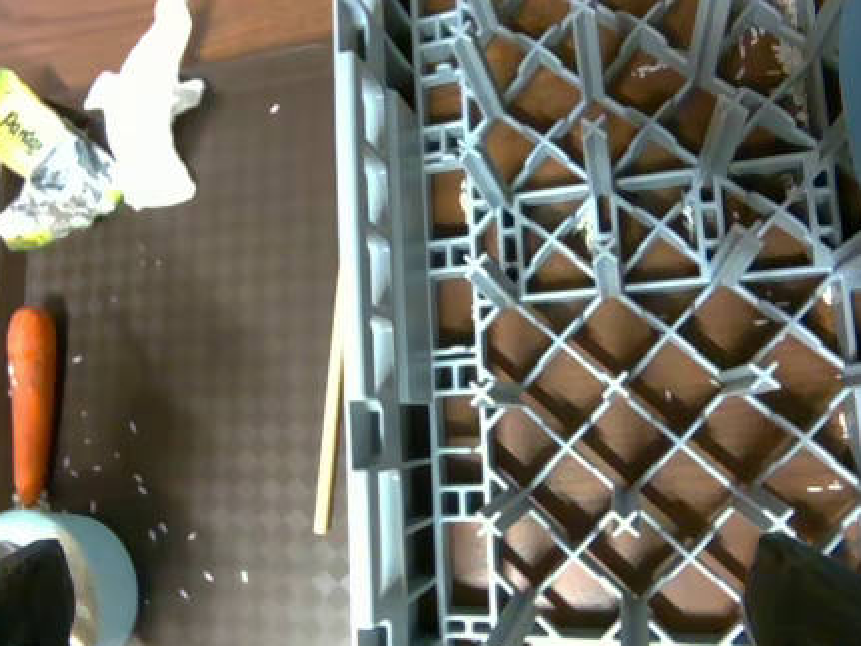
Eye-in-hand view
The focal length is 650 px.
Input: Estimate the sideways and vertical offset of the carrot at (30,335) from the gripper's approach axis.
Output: The gripper should go 26.3 cm to the left and 9.7 cm down.
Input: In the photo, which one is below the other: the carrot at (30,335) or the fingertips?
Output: The fingertips appear below the carrot at (30,335) in the photo.
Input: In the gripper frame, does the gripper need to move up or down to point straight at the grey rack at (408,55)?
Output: Move up.
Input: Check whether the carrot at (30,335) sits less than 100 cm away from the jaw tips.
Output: Yes.
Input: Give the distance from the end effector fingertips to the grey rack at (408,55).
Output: Distance is 34.9 cm.
